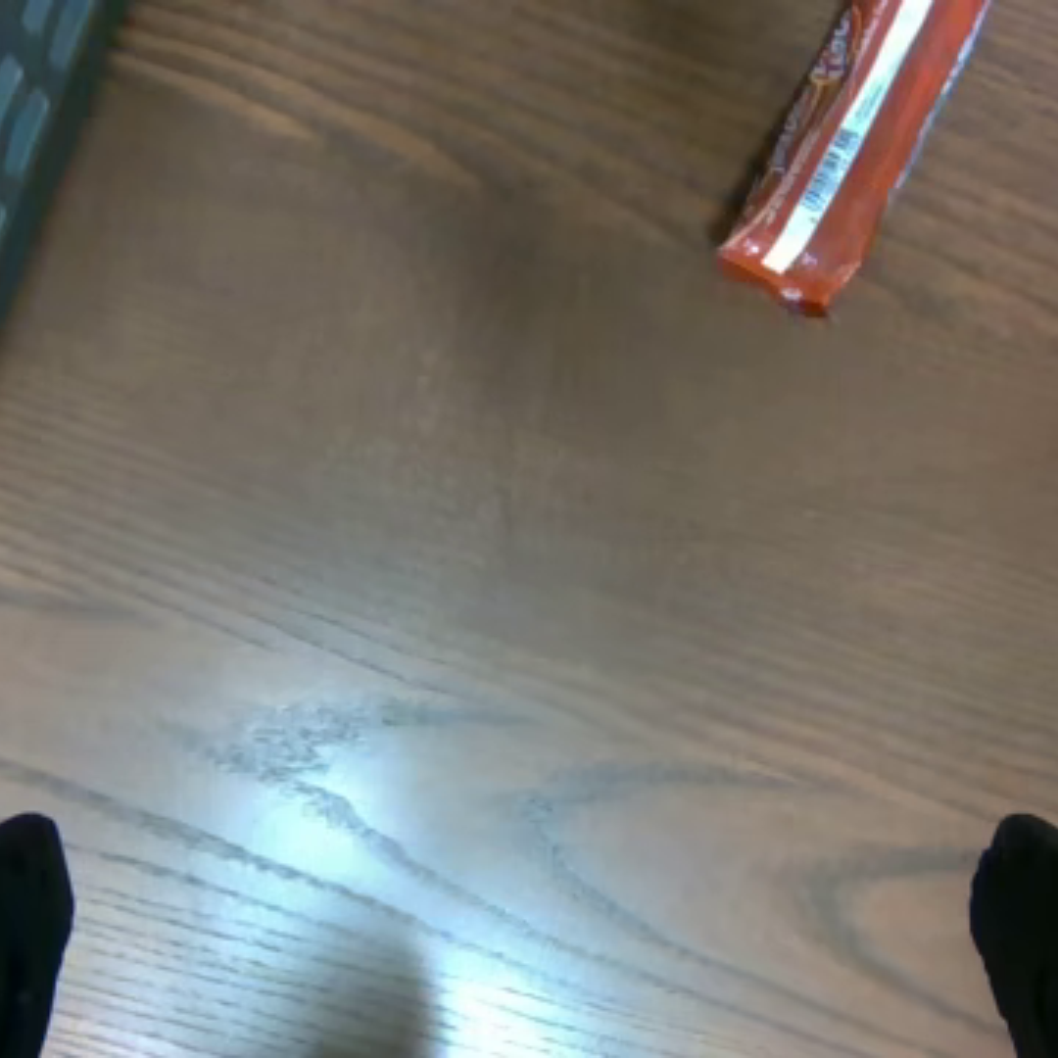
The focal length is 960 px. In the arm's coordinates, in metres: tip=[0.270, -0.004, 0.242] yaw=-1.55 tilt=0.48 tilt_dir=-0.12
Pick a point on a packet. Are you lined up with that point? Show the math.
Packet: pixel (894, 57)
Spot straight below the gripper: (461, 633)
Error right in the image ≈ 0.144 m
Error up in the image ≈ 0.200 m
Image right, in the arm's axes = (cos(yaw), sin(yaw)) = (cos(-1.55), sin(-1.55)) = (0.021, -1.000)
Image up, in the arm's axes = (-sin(yaw), cos(yaw)) = (1.000, 0.021)
Move = error right × image right + error up × image up = 0.144 × (0.021, -1.000) + 0.200 × (1.000, 0.021) = (0.203, -0.140) m
Goal = tip + move = (0.270, -0.004) + (0.203, -0.140) = (0.473, -0.144) m
Length of the move = √(0.203² + (-0.140)²) = 0.247 m
Lined up (within 0.02 m)? 0.247 ≥ 0.02, so no
